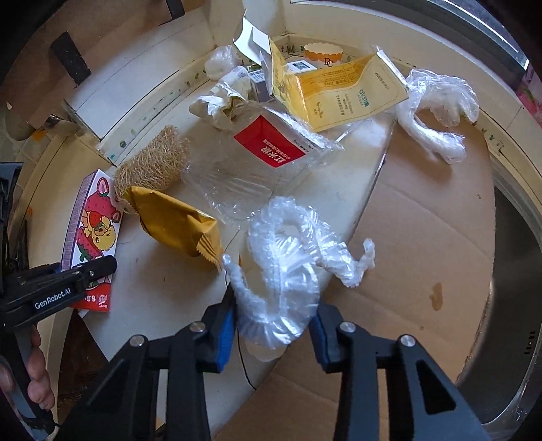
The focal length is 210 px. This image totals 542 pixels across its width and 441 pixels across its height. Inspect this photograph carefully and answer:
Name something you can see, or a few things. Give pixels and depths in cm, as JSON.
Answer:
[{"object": "yellow pouch", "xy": [176, 224], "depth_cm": 12.8}]

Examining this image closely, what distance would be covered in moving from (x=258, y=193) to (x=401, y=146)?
15.8cm

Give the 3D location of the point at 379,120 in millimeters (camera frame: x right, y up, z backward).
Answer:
(129, 134, -197)

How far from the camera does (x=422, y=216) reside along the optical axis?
0.146 m

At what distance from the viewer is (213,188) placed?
189mm

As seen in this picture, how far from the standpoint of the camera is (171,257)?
0.559 feet

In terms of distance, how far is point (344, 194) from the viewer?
0.170 m

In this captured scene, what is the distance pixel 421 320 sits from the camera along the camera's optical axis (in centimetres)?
11.9

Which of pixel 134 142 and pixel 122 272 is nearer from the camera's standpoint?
pixel 122 272

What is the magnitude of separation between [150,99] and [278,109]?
23.1cm

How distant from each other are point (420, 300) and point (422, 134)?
16.0 centimetres

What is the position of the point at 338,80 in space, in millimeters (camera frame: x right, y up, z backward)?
(73, 167, -174)

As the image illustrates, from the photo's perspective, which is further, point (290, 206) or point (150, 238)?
point (150, 238)

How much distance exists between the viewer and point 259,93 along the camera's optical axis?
208 mm

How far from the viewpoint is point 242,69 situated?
23.0 centimetres

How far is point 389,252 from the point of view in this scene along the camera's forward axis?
14.1cm

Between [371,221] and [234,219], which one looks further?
[234,219]

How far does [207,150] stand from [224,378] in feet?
0.727
